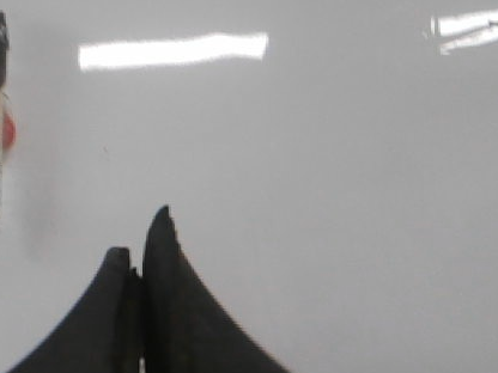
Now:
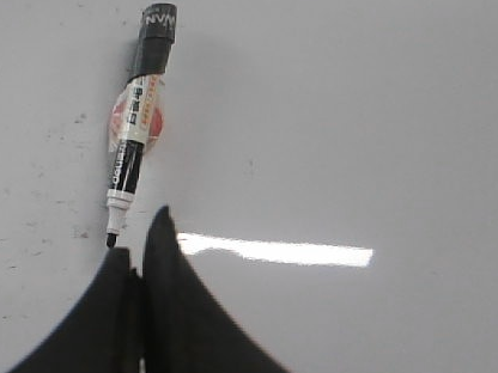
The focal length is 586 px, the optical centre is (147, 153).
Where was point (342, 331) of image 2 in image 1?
hidden
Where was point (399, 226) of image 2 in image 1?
[245, 182]
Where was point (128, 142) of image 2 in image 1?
out of view
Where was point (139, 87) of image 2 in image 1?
out of view
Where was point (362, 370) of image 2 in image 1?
hidden
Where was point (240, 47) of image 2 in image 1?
[81, 32]
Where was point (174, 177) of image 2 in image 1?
[37, 175]
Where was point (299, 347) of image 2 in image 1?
hidden
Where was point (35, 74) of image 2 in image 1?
out of view
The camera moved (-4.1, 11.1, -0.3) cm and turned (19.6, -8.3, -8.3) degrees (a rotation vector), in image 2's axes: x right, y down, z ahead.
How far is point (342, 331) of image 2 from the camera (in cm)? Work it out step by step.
In image 1: hidden, so can't triangulate
Depth by eye ≈ 32.2 cm
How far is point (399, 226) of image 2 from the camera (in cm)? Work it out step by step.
In image 1: (245, 182)
Lens distortion: small
With the camera's turn undone = (245, 182) rotated by (-19.6, 8.3, 8.3) degrees = (327, 423)
Disparity in y = 423 - 226 = 197 px
Pixels from centre = 423 - 153 = 270 px
Depth = (focal length · move down - pixels from centre · move ahead) / disparity = (586 · 11.1 - 270 · (-0.3)) / 197 = (6504.6 - (-81)) / 197 = 6585.6 / 197 = 33.4 cm
